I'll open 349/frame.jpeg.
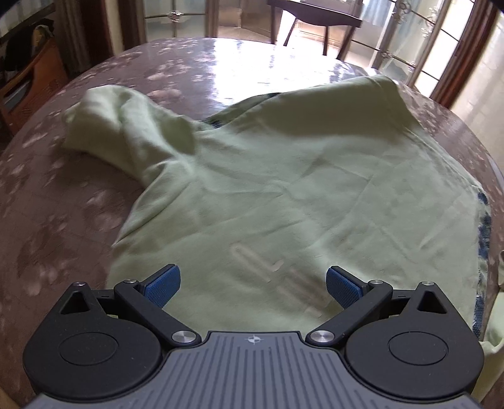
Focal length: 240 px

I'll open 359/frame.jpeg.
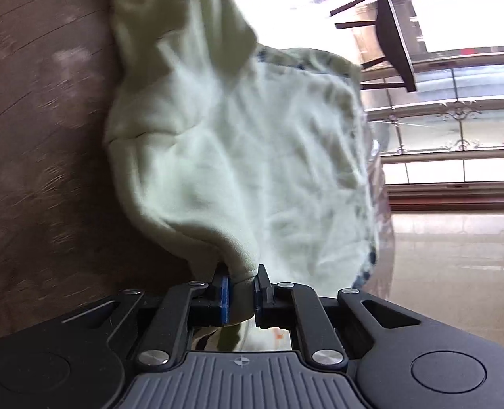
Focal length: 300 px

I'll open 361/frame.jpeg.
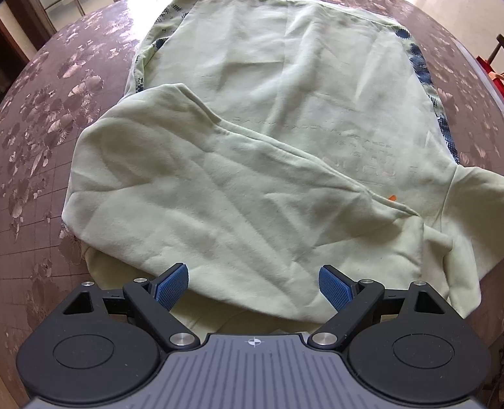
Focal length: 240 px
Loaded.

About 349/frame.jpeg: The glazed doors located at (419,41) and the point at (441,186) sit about 233.4 centimeters from each other.
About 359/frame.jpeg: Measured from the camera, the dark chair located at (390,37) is 98.2 centimeters away.
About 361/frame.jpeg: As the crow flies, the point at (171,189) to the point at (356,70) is 28.7 centimeters.
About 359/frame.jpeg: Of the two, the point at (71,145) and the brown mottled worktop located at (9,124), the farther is the point at (71,145).
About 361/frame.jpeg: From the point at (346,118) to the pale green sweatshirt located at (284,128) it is 7.7 centimeters.
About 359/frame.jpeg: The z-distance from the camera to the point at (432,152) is 221.5 centimeters.
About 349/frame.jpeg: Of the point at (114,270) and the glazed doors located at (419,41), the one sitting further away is the glazed doors located at (419,41).
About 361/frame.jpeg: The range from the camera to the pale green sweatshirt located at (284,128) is 24.7 centimeters.
